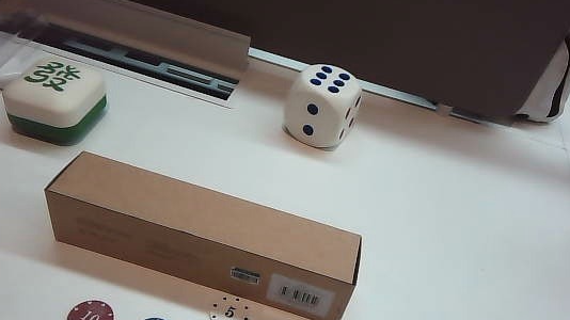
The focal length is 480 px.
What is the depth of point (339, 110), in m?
0.62
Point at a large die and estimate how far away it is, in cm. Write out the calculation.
Location: (322, 106)
Opposite edges: (309, 146), (335, 67)
Apparent size = sqrt((335 - 309)^2 + (146 - 67)^2) = 83 px
True size: about 11.1 cm
Depth = focal length * true size / apparent size = 480 * 11.1 / 83 = 64.2 cm
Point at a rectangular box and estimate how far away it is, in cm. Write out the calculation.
Location: (199, 235)
Opposite edges: (46, 188), (356, 283)
Apparent size = sqrt((356 - 46)^2 + (283 - 188)^2) = 324 px
True size: about 29.2 cm
Depth = focal length * true size / apparent size = 480 * 29.2 / 324 = 43.3 cm
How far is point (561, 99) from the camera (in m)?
0.78
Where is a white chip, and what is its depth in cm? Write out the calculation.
Location: (230, 313)
Opposite edges: (209, 314), (247, 314)
Apparent size = 247 - 209 = 38 px
True size: about 3.5 cm
Depth = focal length * true size / apparent size = 480 * 3.5 / 38 = 44.2 cm
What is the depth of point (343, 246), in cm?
45.5
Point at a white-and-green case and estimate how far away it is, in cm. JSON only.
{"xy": [54, 100], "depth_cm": 54.2}
